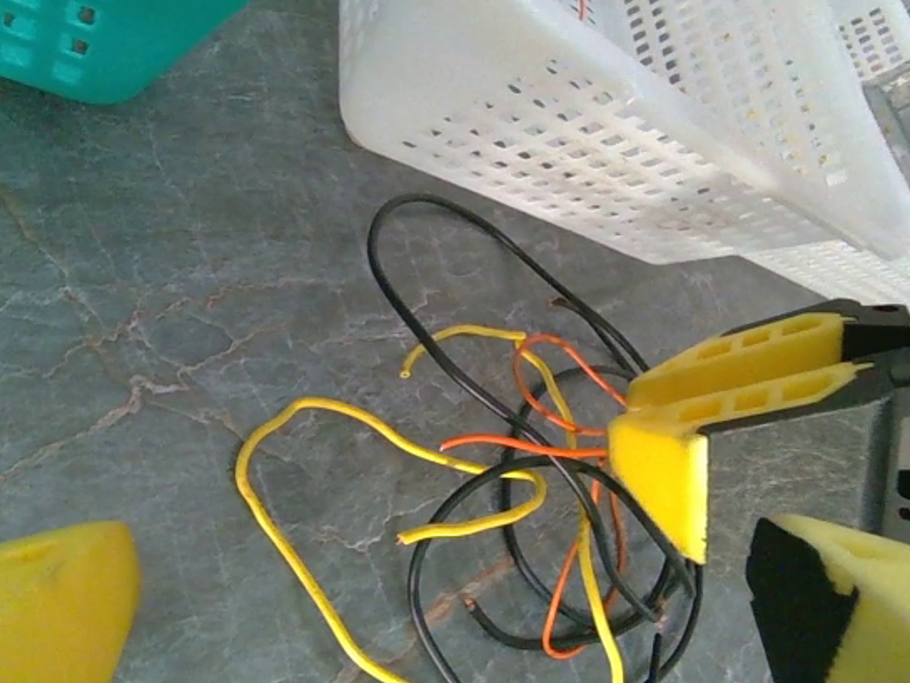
Determine whether a 12 centimetres forward translation of the gripper moves the fingertips beyond the point level with the teal basket at (74, 2).
1. Yes
2. No
1
Which way, left or right, should the teal basket at (74, 2) be dragged across the image to reach the white basket at (678, 124)?
1. right
2. left
1
To reach the teal basket at (74, 2) in this image, which way should the white basket at (678, 124) go vertically?
1. down
2. up
2
Moving 7 centimetres along the pointing direction, do the gripper's fingertips undershoot the white basket at (678, 124)?
1. Yes
2. No
1
